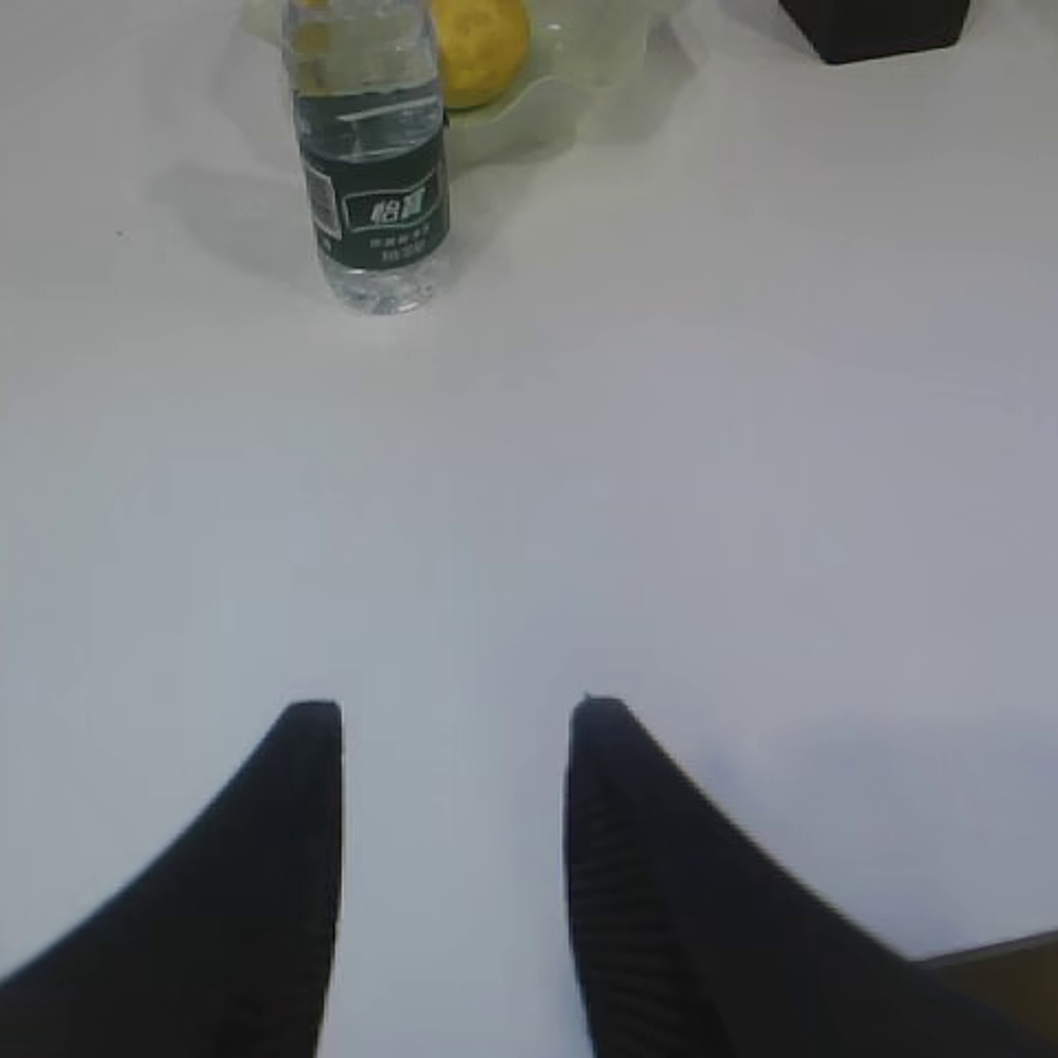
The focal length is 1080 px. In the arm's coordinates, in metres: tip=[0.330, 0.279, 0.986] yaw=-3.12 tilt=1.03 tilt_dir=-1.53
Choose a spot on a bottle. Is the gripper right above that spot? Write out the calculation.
Bottle: at (360, 56)
Where the gripper would land: below the image
Gap right in the image ≈ -0.032 m
Gap up in the image ≈ 0.312 m
Image right, in the arm's axes = (cos(yaw), sin(yaw)) = (cos(-3.12), sin(-3.12)) = (-1.000, -0.022)
Image up, in the arm's axes = (-sin(yaw), cos(yaw)) = (0.022, -1.000)
Move = gap right × image right + gap up × image up = -0.032 × (-1.000, -0.022) + 0.312 × (0.022, -1.000) = (0.039, -0.311) m
Target = tip + move = (0.330, 0.279) + (0.039, -0.311) = (0.369, -0.032) m
Length of the move = √(0.039² + (-0.311)²) = 0.313 m
Lined up (within 0.02 m)? 0.313 ≥ 0.02, so no
